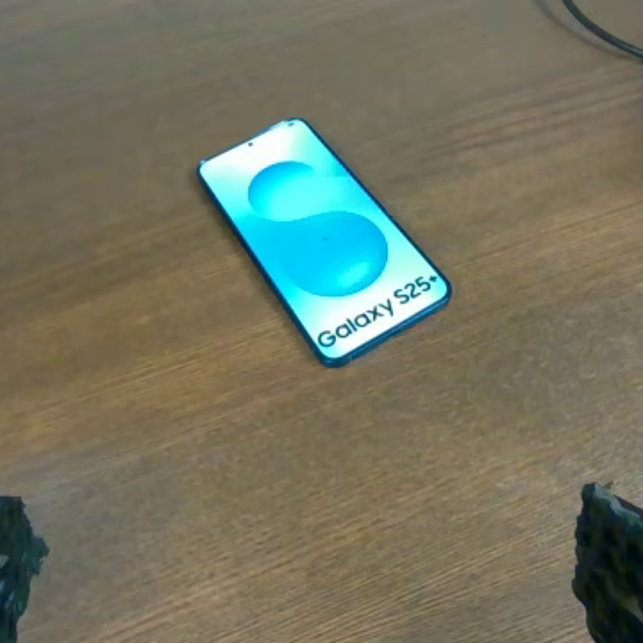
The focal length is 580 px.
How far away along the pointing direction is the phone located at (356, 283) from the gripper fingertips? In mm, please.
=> Approximately 200 mm
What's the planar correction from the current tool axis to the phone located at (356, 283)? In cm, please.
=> 2.4 cm to the right and 3.8 cm down
